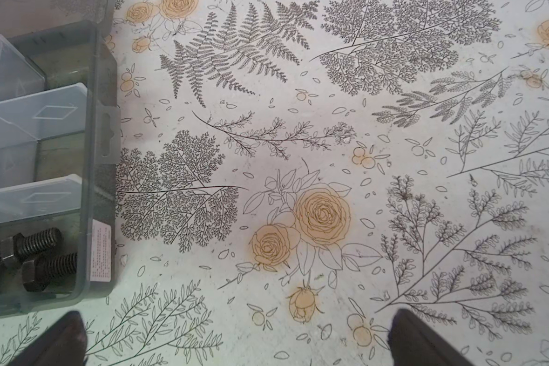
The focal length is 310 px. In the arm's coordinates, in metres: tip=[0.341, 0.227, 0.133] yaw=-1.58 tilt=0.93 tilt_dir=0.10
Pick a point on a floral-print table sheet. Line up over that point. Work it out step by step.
Floral-print table sheet: pixel (403, 56)
Going straight down, the gripper lands at: (262, 320)
Error right in the picture ≈ 0.125 m
Error up in the picture ≈ 0.183 m
Picture right, in the arm's axes = (cos(yaw), sin(yaw)) = (cos(-1.58), sin(-1.58)) = (-0.009, -1.000)
Picture up, in the arm's axes = (-sin(yaw), cos(yaw)) = (1.000, -0.009)
Move = error right · picture right + error up · picture up = 0.125 · (-0.009, -1.000) + 0.183 · (1.000, -0.009) = (0.182, -0.127) m
Goal = tip + move = (0.341, 0.227) + (0.182, -0.127) = (0.523, 0.100) m
Distance to move = √(0.182² + (-0.127)²) = 0.222 m
Lined up already (within 0.02 m)? 0.222 ≥ 0.02, so no
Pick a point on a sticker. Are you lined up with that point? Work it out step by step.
Sticker: pixel (102, 231)
Going straight down, the gripper lands at: (262, 320)
Error right in the picture ≈ -0.101 m
Error up in the picture ≈ 0.050 m
Picture right, in the arm's axes = (cos(yaw), sin(yaw)) = (cos(-1.58), sin(-1.58)) = (-0.009, -1.000)
Picture up, in the arm's axes = (-sin(yaw), cos(yaw)) = (1.000, -0.009)
Move = error right · picture right + error up · picture up = -0.101 · (-0.009, -1.000) + 0.050 · (1.000, -0.009) = (0.051, 0.101) m
Goal = tip + move = (0.341, 0.227) + (0.051, 0.101) = (0.392, 0.328) m
Distance to move = √(0.051² + 0.101²) = 0.113 m
Lined up (within 0.02 m)? 0.113 ≥ 0.02, so no
